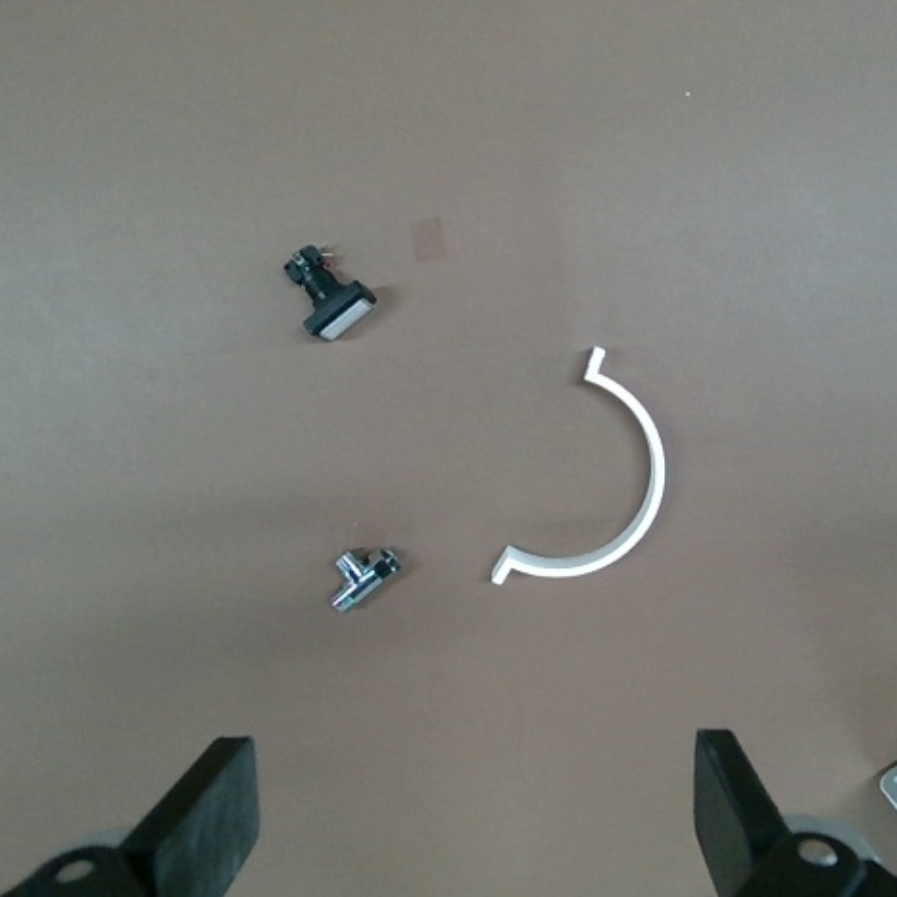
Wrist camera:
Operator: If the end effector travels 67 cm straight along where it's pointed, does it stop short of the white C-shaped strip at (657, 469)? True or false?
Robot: False
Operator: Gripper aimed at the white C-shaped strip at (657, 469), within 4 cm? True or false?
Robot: False
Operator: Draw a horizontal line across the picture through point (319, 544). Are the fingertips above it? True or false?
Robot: False
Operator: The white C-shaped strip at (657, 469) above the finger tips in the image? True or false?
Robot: True
